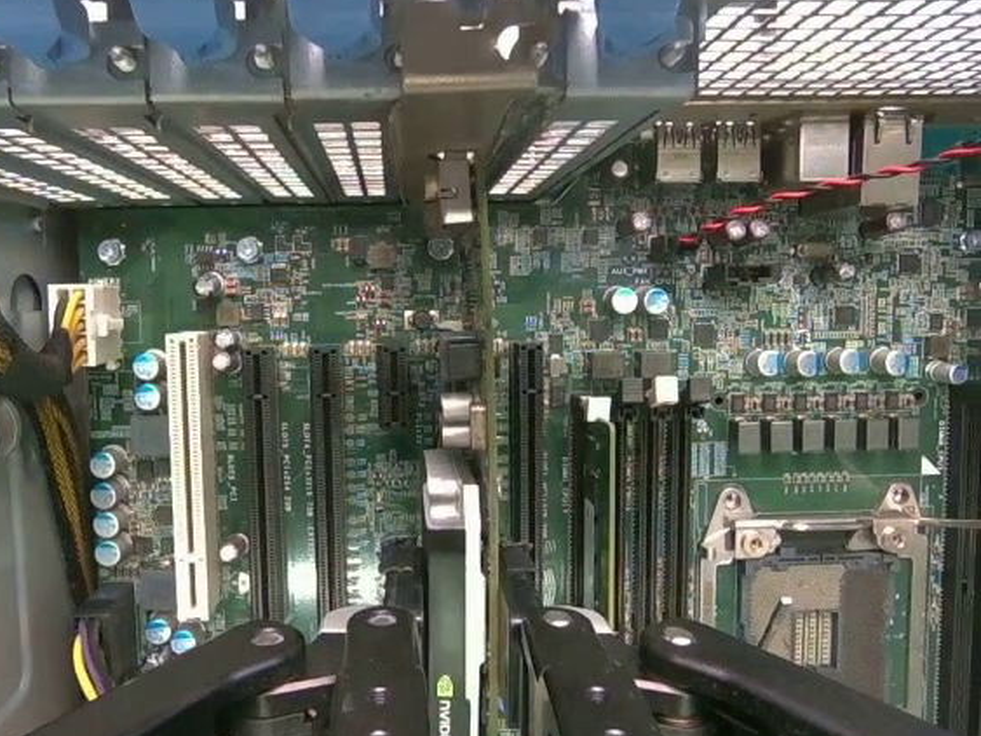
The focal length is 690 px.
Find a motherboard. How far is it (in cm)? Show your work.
Position in the image: (723, 408)
Edge pixels: (89, 383), (948, 441)
Span in the image = sqrt((948 - 89)**2 + (441 - 383)**2) = 861 px
Actual span ~ 27.5 cm
Distance from the camera = focal length * actual span / span in the image = 690 * 27.5 / 861 = 22.0 cm
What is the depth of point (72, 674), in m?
0.210
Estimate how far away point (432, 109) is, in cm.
11.0
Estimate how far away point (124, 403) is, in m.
0.210
